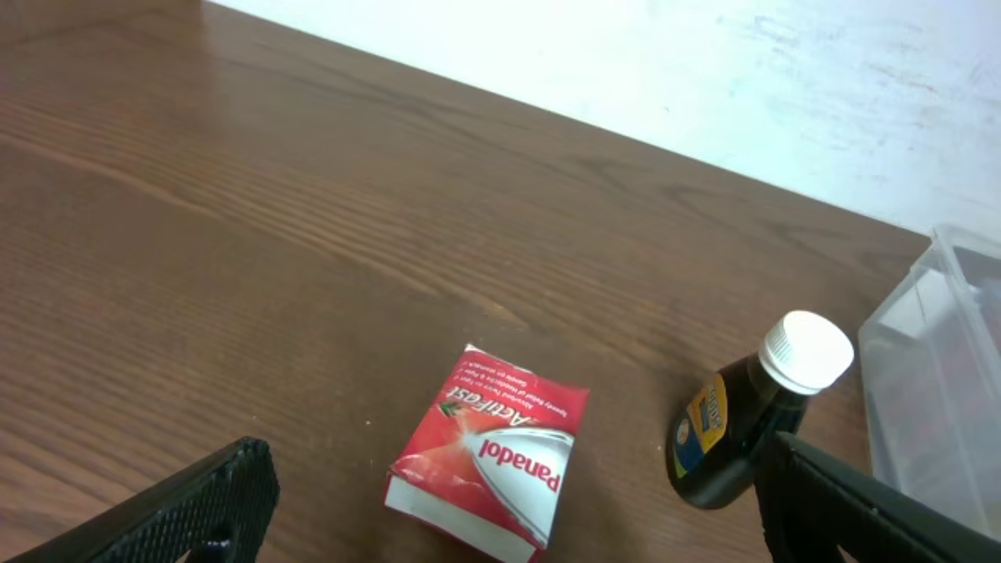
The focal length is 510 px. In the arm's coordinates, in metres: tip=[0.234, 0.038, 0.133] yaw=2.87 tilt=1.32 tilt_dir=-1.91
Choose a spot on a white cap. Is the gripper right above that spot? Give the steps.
White cap: at (807, 354)
Where the gripper would land: below the image
Offset right in the image ≈ 0.134 m
Offset up in the image ≈ 0.084 m
Image right, in the arm's axes = (cos(yaw), sin(yaw)) = (cos(2.87), sin(2.87)) = (-0.963, 0.268)
Image up, in the arm's axes = (-sin(yaw), cos(yaw)) = (-0.268, -0.963)
Move = offset right · image right + offset up · image up = 0.134 · (-0.963, 0.268) + 0.084 · (-0.268, -0.963) = (-0.152, -0.045) m
Goal = tip + move = (0.234, 0.038) + (-0.152, -0.045) = (0.082, -0.007) m
Distance to move = √((-0.152)² + (-0.045)²) = 0.159 m
Lined up (within 0.02 m)? 0.159 ≥ 0.02, so no
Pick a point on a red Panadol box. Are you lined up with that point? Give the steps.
Red Panadol box: at (477, 469)
Where the gripper would land: below the image
Offset right in the image ≈ 0.016 m
Offset up in the image ≈ 0.062 m
Image right, in the arm's axes = (cos(yaw), sin(yaw)) = (cos(2.87), sin(2.87)) = (-0.963, 0.268)
Image up, in the arm's axes = (-sin(yaw), cos(yaw)) = (-0.268, -0.963)
Move = offset right · image right + offset up · image up = 0.016 · (-0.963, 0.268) + 0.062 · (-0.268, -0.963) = (-0.032, -0.055) m
Goal = tip + move = (0.234, 0.038) + (-0.032, -0.055) = (0.202, -0.017) m
Distance to move = √((-0.032)² + (-0.055)²) = 0.064 m
Lined up (within 0.02 m)? 0.064 ≥ 0.02, so no
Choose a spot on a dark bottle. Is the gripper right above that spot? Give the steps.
Dark bottle: at (748, 405)
Where the gripper would land: below the image
Offset right in the image ≈ 0.128 m
Offset up in the image ≈ 0.083 m
Image right, in the arm's axes = (cos(yaw), sin(yaw)) = (cos(2.87), sin(2.87)) = (-0.963, 0.268)
Image up, in the arm's axes = (-sin(yaw), cos(yaw)) = (-0.268, -0.963)
Move = offset right · image right + offset up · image up = 0.128 · (-0.963, 0.268) + 0.083 · (-0.268, -0.963) = (-0.146, -0.046) m
Goal = tip + move = (0.234, 0.038) + (-0.146, -0.046) = (0.088, -0.008) m
Distance to move = √((-0.146)² + (-0.046)²) = 0.153 m
Lined up (within 0.02 m)? 0.153 ≥ 0.02, so no
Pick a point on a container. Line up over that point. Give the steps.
Container: at (929, 335)
Where the gripper would land: below the image
Offset right in the image ≈ 0.278 m
Offset up in the image ≈ 0.156 m
Image right, in the arm's axes = (cos(yaw), sin(yaw)) = (cos(2.87), sin(2.87)) = (-0.963, 0.268)
Image up, in the arm's axes = (-sin(yaw), cos(yaw)) = (-0.268, -0.963)
Move = offset right · image right + offset up · image up = 0.278 · (-0.963, 0.268) + 0.156 · (-0.268, -0.963) = (-0.310, -0.076) m
Goal = tip + move = (0.234, 0.038) + (-0.310, -0.076) = (-0.076, -0.038) m
Distance to move = √((-0.310)² + (-0.076)²) = 0.319 m
Already lined up (within 0.02 m)? 0.319 ≥ 0.02, so no
